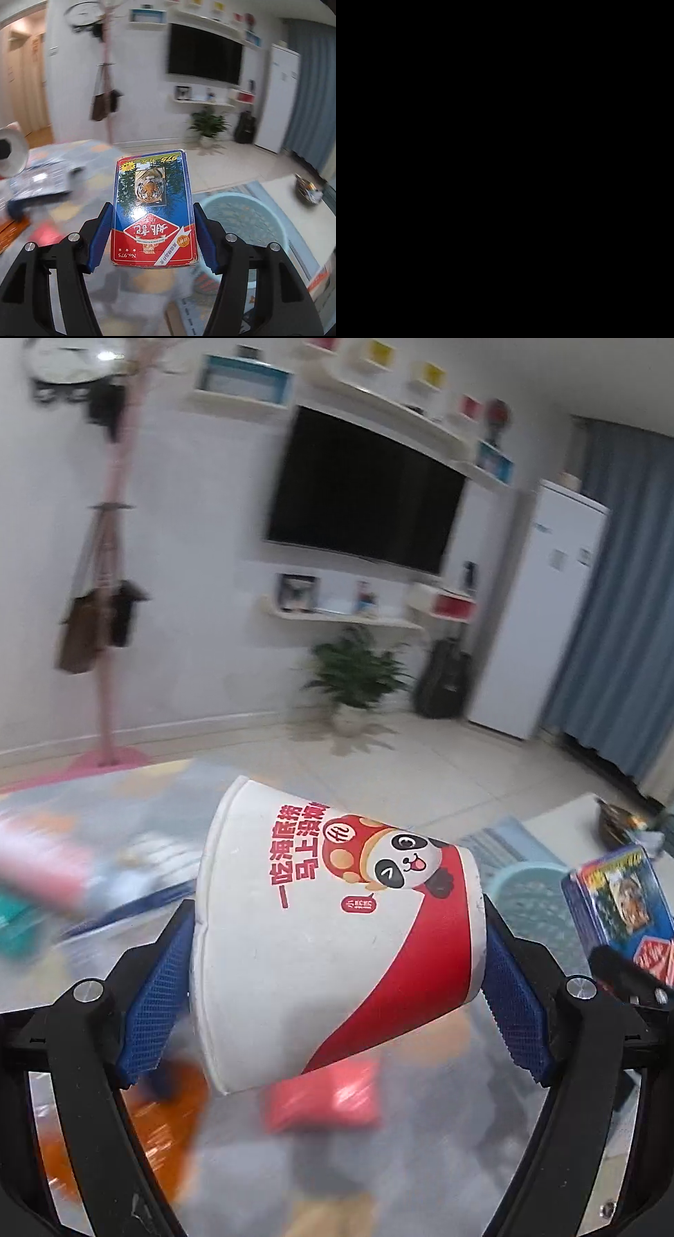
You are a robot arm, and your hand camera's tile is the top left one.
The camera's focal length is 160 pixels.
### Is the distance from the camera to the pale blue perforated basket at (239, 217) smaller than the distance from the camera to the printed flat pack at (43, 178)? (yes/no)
no

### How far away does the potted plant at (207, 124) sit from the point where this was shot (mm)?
Maybe 1805 millimeters.

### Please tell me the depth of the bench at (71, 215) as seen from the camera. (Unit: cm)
Roughly 21.9 centimeters.

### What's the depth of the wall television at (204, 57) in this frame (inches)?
The wall television at (204, 57) sits about 57.9 inches away.

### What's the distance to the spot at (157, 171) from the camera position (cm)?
That's 12.5 centimeters.

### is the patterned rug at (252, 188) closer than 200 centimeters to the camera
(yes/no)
yes

